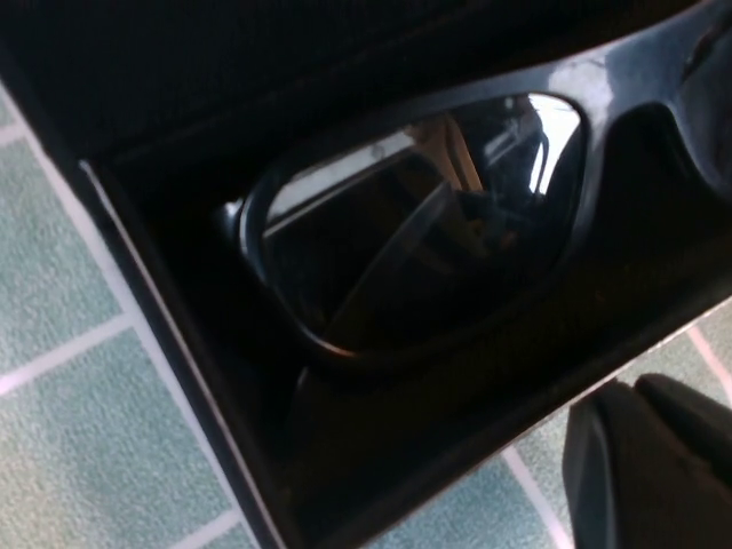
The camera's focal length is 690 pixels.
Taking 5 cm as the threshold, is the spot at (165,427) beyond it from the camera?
yes

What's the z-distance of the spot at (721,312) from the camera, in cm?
I'd say 15.4 cm.

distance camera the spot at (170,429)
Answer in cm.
12.9 cm or so.

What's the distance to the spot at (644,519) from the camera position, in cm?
Around 7.1 cm.

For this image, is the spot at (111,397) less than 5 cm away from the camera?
no

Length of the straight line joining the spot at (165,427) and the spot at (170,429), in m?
0.001 m or so.

